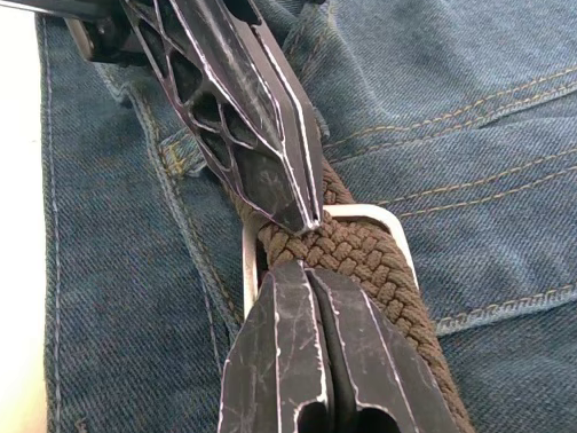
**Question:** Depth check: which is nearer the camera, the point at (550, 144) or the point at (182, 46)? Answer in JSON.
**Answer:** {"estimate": "point at (182, 46)"}

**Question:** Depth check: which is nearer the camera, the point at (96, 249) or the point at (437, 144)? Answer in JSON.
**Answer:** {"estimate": "point at (96, 249)"}

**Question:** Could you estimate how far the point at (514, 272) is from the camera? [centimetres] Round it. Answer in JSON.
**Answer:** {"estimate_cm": 12}

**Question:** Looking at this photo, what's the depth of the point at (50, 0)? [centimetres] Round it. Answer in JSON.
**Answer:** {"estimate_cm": 11}

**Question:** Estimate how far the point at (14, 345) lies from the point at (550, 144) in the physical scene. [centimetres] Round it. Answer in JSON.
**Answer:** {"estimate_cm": 17}

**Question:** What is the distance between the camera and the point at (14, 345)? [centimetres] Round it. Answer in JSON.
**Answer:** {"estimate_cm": 11}

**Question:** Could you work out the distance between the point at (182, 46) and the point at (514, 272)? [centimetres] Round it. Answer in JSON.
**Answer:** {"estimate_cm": 11}

